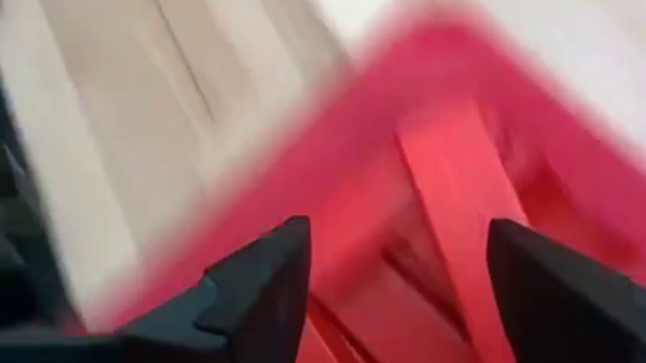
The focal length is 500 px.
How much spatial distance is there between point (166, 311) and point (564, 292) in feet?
0.187

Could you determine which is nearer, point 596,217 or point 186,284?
point 596,217

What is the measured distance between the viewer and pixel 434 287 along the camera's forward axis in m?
0.189

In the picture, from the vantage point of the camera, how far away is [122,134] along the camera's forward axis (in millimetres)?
262

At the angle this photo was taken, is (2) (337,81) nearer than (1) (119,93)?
Yes

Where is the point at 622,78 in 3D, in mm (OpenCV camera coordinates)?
(116, -40, 179)

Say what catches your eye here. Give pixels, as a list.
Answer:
- red blocks (456,202)

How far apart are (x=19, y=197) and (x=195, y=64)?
120 mm

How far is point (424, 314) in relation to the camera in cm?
18.9

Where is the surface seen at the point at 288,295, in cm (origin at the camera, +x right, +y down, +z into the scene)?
(-0.5, 1.8, 8.3)

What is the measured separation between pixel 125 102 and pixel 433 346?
195 millimetres

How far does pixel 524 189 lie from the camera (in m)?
0.184

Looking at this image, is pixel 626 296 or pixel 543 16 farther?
pixel 543 16

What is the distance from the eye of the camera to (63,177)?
27.2 cm

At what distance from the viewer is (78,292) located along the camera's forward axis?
25.5cm

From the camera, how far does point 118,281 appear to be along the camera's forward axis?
24.8cm

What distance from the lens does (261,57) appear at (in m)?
0.239

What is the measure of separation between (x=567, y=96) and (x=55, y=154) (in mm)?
258
